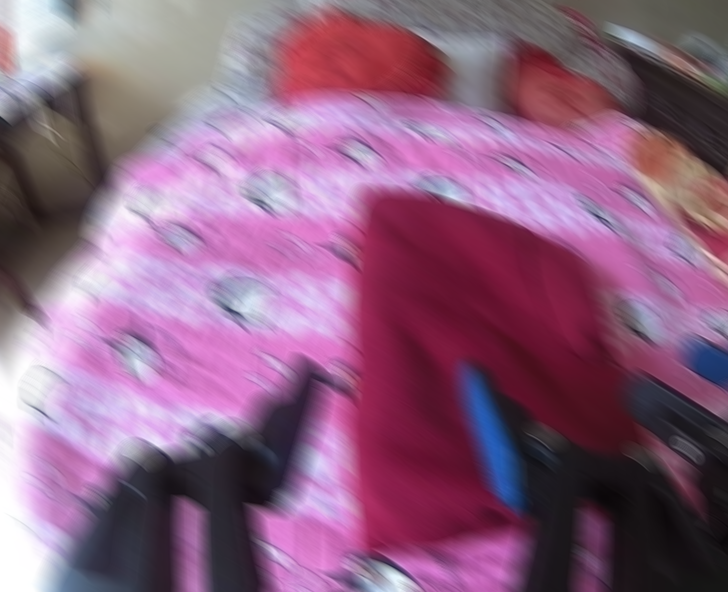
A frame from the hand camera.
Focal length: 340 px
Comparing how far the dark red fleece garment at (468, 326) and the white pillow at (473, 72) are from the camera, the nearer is the dark red fleece garment.
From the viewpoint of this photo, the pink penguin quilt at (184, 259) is 31.0 centimeters away.
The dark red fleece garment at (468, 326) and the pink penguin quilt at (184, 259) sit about 27.2 centimeters from each other.
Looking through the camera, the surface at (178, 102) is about 114.3 centimeters away.
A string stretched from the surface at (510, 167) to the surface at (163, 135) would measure 151.7 centimeters.
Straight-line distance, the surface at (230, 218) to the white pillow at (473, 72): 73.4 centimeters.
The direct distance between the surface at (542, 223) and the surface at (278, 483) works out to 35.4 centimeters.
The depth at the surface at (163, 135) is 124.4 centimeters.
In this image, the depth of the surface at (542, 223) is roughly 32.7 centimeters.
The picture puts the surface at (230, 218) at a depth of 35.3 centimeters.
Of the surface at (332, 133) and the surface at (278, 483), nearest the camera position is the surface at (278, 483).
